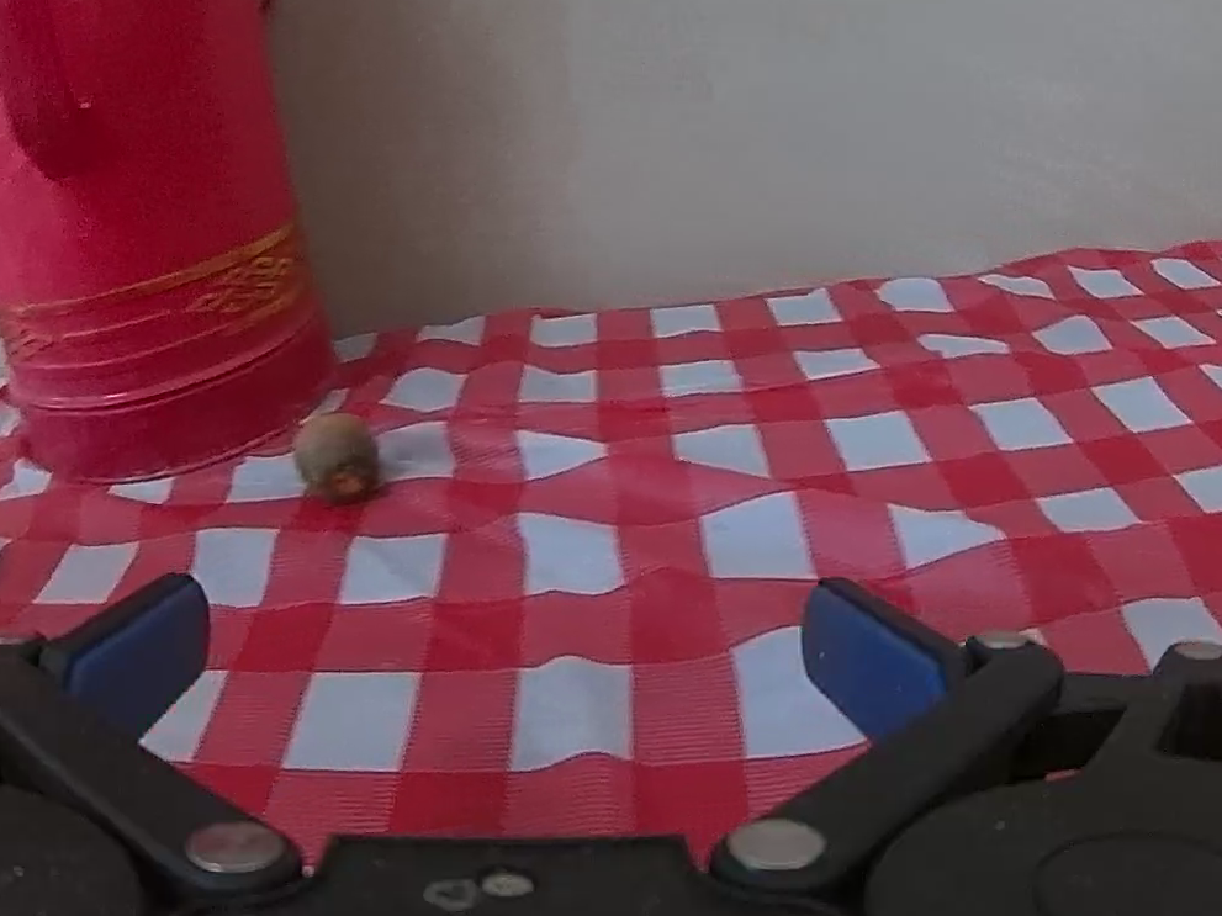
the small brown fruit at pixel (342, 456) measured width: 2.9cm
the small brown fruit at pixel (342, 456) range from camera: 30.3cm
measured depth of the tall red thermos flask at pixel (126, 49): 29.1cm
